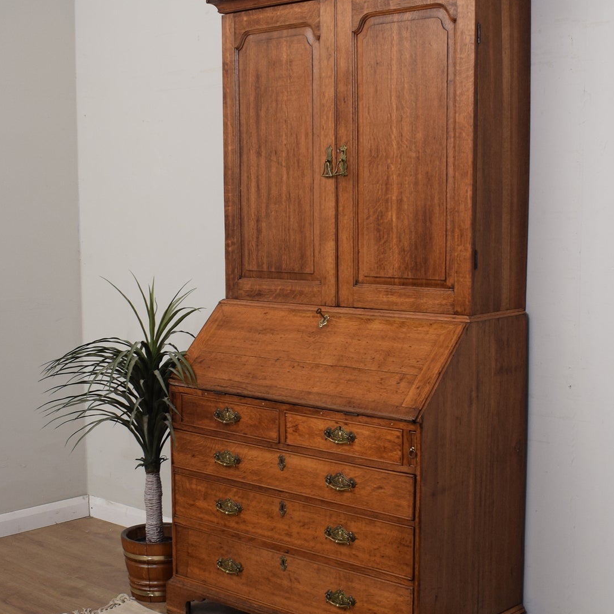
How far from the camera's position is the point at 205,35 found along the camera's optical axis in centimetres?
388

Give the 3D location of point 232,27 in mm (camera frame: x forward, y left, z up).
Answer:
(3232, 247, 928)

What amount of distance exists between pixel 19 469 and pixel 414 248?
233 centimetres

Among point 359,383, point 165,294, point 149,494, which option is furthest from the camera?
point 165,294

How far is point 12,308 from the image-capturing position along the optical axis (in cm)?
424

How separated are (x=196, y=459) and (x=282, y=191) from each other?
921mm

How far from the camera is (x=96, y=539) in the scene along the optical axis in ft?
13.6

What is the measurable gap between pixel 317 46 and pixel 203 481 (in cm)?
144

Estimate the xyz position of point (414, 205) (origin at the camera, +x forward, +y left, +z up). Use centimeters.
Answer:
(283, -32, 30)

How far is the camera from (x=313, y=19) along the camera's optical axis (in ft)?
9.84

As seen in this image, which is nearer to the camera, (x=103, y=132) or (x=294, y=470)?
(x=294, y=470)

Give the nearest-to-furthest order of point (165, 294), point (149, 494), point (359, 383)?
1. point (359, 383)
2. point (149, 494)
3. point (165, 294)

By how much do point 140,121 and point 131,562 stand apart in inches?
72.8

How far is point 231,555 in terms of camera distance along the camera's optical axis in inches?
122

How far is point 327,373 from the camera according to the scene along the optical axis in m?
2.85

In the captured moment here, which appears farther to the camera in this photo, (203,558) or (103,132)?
(103,132)

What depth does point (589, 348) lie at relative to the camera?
9.52 ft

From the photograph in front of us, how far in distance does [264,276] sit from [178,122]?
3.60 ft

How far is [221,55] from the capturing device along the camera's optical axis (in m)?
3.66

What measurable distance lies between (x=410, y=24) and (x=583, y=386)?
47.1 inches

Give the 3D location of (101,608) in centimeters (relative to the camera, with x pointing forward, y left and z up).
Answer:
(336, 71, -105)

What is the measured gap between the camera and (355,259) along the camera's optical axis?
2.97 m

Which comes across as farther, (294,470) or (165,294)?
(165,294)
